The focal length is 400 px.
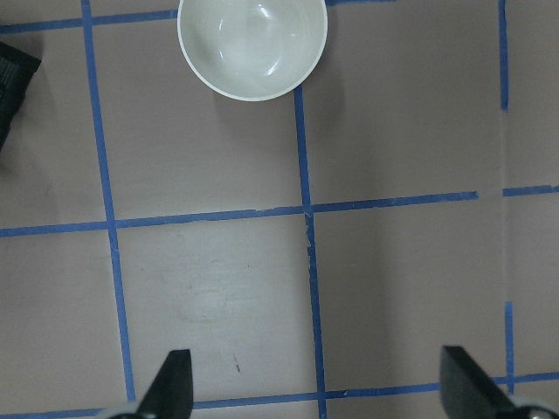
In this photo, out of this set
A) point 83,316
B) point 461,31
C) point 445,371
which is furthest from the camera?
point 83,316

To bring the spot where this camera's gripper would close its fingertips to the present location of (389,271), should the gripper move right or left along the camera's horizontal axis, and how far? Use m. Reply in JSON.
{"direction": "right", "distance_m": 0.120}

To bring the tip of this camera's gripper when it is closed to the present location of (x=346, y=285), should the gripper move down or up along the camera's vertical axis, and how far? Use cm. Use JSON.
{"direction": "down", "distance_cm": 3.4}

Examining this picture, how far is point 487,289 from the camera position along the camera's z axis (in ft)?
1.649

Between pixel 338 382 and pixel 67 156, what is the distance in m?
0.434

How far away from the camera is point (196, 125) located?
0.482 m

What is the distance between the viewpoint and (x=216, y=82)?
427 mm

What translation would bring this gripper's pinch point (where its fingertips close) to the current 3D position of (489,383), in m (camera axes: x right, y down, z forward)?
(0.048, -0.007, -0.043)

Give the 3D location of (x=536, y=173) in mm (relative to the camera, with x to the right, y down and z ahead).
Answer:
(308, -46, 489)

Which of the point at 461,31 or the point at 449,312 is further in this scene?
the point at 449,312

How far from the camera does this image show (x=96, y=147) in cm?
48.3

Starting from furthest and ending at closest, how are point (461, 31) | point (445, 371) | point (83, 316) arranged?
point (83, 316) → point (461, 31) → point (445, 371)

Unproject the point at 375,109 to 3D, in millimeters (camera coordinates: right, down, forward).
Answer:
(111, -121, 481)

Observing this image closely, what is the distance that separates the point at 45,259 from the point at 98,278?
0.067 m

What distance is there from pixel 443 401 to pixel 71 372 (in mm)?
507

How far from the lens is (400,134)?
0.484m

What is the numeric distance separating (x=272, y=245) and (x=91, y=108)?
27.0 cm

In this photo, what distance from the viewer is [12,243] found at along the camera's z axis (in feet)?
1.620

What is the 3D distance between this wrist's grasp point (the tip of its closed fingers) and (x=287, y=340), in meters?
0.362

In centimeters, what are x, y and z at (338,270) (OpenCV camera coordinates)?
(7.0, 7.3, 49.9)

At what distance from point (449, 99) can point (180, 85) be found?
31.9cm

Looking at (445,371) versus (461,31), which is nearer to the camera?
(445,371)

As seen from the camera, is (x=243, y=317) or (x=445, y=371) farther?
(x=243, y=317)

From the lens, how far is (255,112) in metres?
0.482

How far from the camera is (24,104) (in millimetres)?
478

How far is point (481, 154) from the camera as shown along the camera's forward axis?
48.6cm

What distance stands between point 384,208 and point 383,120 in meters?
0.104
